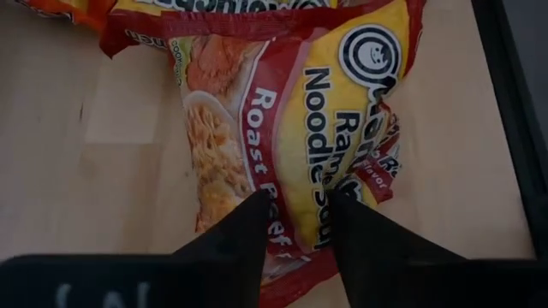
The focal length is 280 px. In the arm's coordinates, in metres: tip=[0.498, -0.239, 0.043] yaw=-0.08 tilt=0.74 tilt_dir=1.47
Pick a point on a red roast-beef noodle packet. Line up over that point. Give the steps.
Red roast-beef noodle packet: at (291, 111)
Going straight down, the gripper lands at: (301, 204)
Error right in the picture: about -0.006 m
Error up in the picture: about 0.024 m
Picture right, in the arm's axes = (cos(yaw), sin(yaw)) = (cos(-0.08), sin(-0.08)) = (0.997, -0.080)
Picture up, in the arm's axes = (-sin(yaw), cos(yaw)) = (0.080, 0.997)
Move = error right * picture right + error up * picture up = -0.006 * (0.997, -0.080) + 0.024 * (0.080, 0.997) = (-0.004, 0.024) m
Goal = tip + move = (0.498, -0.239) + (-0.004, 0.024) = (0.494, -0.215) m
Length of the move = sqrt((-0.004)^2 + 0.024^2) = 0.024 m
Lined up already (within 0.02 m)? 0.024 >= 0.02, so no
